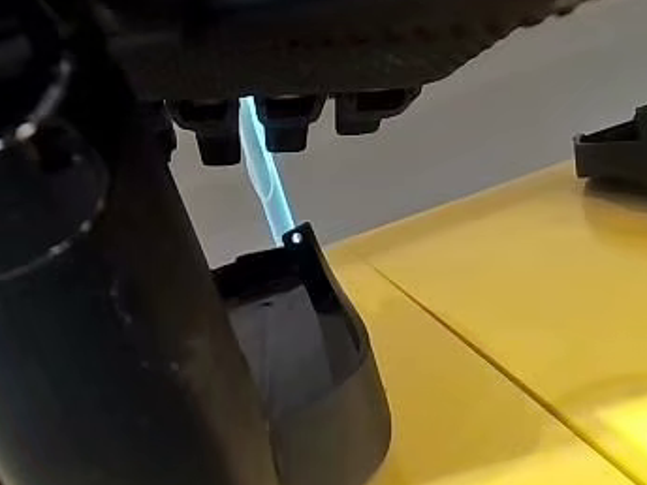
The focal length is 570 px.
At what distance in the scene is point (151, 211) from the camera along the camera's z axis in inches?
2.44

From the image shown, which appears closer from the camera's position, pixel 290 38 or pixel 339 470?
pixel 290 38

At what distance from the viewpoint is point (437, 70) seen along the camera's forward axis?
8.1 centimetres

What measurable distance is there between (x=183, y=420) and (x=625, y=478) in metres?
0.11

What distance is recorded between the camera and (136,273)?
6.0 cm

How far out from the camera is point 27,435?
0.191ft

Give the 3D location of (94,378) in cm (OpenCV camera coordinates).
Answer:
(-2.5, 1.5, 5.9)

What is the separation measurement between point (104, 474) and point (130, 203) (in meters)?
0.03

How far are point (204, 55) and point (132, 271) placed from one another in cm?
2.7

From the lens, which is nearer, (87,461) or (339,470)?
(87,461)

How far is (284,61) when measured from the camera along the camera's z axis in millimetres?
74

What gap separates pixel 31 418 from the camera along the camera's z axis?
58mm

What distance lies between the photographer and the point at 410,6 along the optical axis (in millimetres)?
64

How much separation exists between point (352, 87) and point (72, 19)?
0.138 ft

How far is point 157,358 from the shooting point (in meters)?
0.06

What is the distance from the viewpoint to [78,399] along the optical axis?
0.192 feet

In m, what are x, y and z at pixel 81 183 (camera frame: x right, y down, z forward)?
(-0.024, -0.006, 0.055)

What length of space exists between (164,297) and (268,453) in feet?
0.10

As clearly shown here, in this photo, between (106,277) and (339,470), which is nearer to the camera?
(106,277)

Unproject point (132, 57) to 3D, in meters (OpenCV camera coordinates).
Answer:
(-0.022, -0.021, 0.065)
